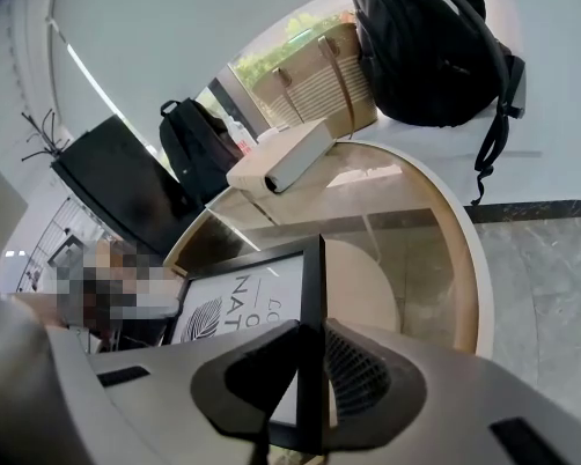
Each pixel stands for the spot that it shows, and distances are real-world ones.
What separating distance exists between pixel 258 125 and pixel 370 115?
1.930ft

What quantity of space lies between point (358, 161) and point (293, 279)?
0.20 metres

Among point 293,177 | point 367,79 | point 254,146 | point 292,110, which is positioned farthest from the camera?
point 254,146

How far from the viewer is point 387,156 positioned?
0.21 meters

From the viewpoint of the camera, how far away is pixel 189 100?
2.168 ft

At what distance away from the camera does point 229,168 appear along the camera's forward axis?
737 mm

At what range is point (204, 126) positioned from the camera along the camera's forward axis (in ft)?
2.30

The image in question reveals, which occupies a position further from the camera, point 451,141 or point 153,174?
point 153,174

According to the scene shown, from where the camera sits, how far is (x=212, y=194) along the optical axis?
2.756 ft

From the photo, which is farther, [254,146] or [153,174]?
[153,174]

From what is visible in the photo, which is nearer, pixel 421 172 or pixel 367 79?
pixel 421 172

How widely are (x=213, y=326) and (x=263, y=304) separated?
62 millimetres

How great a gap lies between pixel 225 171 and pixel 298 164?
1.938 feet

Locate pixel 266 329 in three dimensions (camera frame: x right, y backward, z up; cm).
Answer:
(-1.4, -9.1, -5.4)

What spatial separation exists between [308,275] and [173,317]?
0.636 ft

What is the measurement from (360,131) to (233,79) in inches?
26.42

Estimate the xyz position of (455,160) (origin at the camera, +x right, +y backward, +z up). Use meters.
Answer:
(0.430, -0.332, 0.197)

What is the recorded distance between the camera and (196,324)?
167mm

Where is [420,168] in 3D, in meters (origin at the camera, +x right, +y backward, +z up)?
(0.138, -0.153, 0.070)

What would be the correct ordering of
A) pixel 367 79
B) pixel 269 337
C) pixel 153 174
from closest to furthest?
pixel 269 337 → pixel 367 79 → pixel 153 174

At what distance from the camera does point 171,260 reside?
0.47m

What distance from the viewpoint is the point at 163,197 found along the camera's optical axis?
33.56 inches

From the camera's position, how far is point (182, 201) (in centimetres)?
92.0
